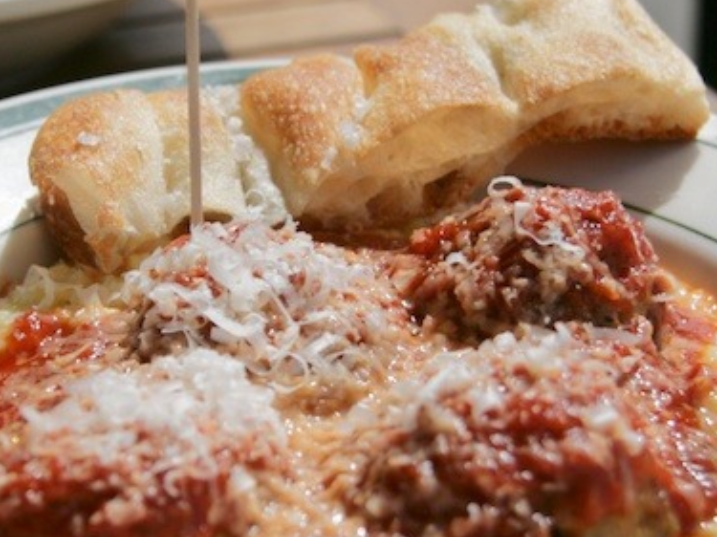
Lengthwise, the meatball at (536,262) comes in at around two inches.
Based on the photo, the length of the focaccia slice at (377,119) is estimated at six inches.
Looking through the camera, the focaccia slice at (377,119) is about twenty-two inches away.
